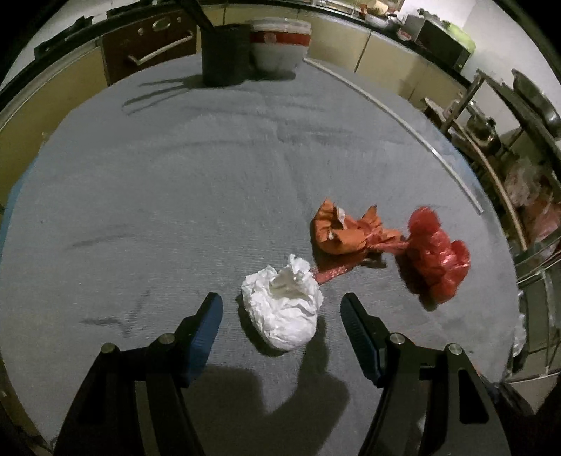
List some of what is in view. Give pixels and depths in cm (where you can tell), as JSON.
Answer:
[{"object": "crushed orange wrapper", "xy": [342, 233], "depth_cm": 14.4}, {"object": "dark round container", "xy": [225, 56]}, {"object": "crumpled white paper ball", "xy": [284, 312], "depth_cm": 11.3}, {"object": "grey cloth-covered table", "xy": [157, 193], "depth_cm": 16.2}, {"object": "red band", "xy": [278, 44]}, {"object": "bunched red plastic bag", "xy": [437, 254], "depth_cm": 14.0}]

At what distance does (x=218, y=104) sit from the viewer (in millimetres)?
233

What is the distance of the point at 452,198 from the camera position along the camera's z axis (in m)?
0.24

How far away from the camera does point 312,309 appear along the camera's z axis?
11.4cm

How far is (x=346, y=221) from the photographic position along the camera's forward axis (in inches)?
6.17

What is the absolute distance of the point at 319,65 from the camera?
378 mm

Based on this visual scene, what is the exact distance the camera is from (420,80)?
868mm

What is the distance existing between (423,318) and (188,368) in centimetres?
18.6

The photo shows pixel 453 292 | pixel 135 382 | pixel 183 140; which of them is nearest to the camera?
pixel 135 382

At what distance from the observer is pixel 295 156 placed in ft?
0.67

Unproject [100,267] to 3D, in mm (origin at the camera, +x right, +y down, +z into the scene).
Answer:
(-141, 21, 125)

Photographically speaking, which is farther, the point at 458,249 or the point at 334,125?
the point at 334,125

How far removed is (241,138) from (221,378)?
21.6 centimetres

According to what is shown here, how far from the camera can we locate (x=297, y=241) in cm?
16.4

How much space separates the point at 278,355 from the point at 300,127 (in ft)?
0.77

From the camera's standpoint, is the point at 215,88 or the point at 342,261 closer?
the point at 342,261

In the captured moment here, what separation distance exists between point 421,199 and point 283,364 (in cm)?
23.5

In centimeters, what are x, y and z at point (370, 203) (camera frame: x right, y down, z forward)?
(8.9, -3.6, 19.6)
